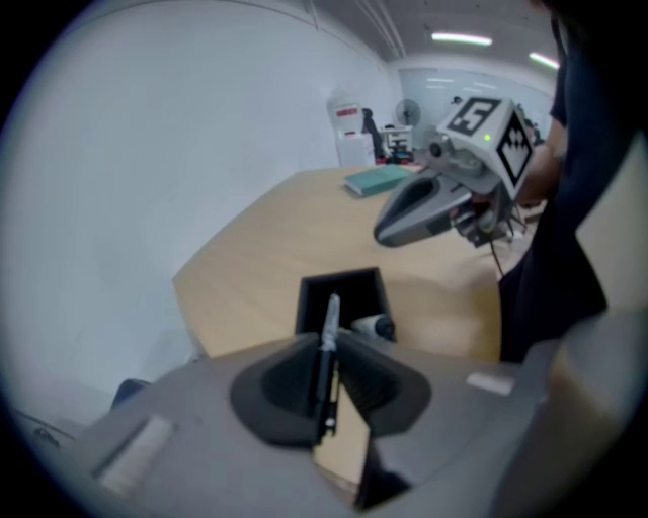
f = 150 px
Tell me the distance between the camera and the point at (204, 233).
Its depth is about 59.1 centimeters.

Guess how far the point at (422, 279) is from the lens.
25.4 centimeters or so.

Depth estimate for the point at (318, 151), please.
112.0 centimeters.

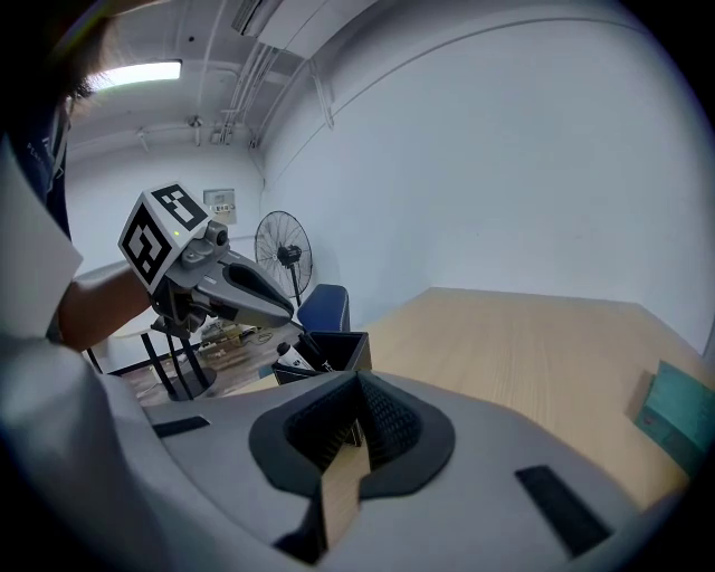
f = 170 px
Tell me the distance between the camera and the point at (241, 194).
Its depth is about 201.6 centimeters.

Guess how far the point at (387, 333) is from the lens.
43.8 centimeters or so.

Depth estimate for the point at (474, 228), please.
62.3 centimeters.

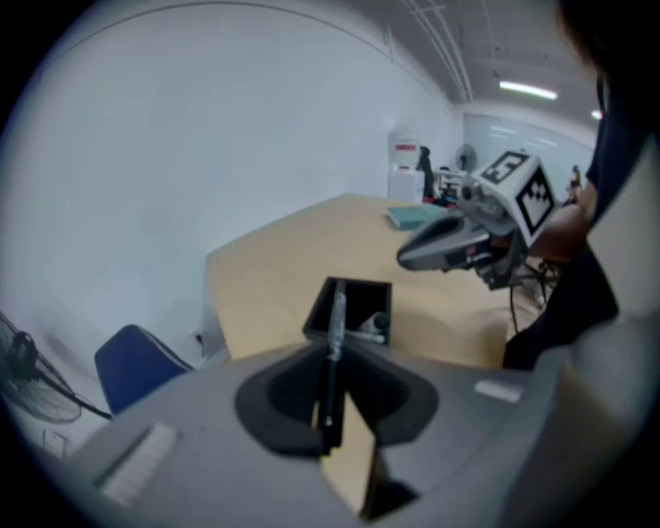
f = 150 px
Tell me the distance between the camera and the point at (268, 205).
Its depth is about 76.1 centimeters.

Guess how far the point at (314, 326) is from the lens.
16.8 centimeters or so.

Depth estimate for the point at (204, 317), please.
69.3 centimeters.

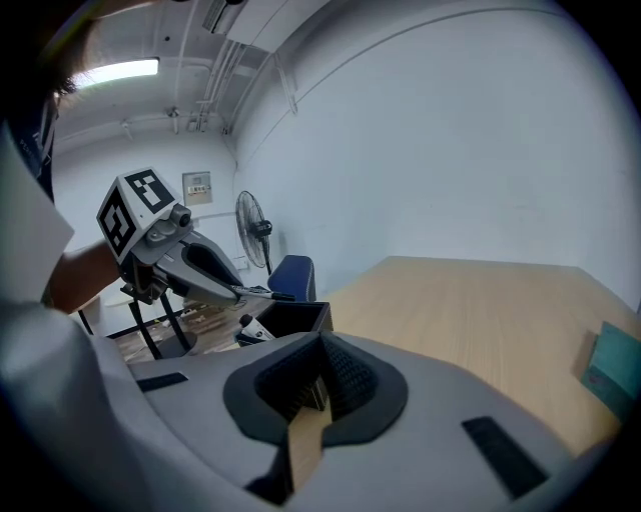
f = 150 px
Tell me the distance between the camera and the point at (353, 226).
Its depth is about 93.9 centimeters.

Guess how far the point at (388, 288) is from the lens.
44.3 centimeters or so.

Depth estimate for the point at (369, 167), please.
75.8 centimeters.

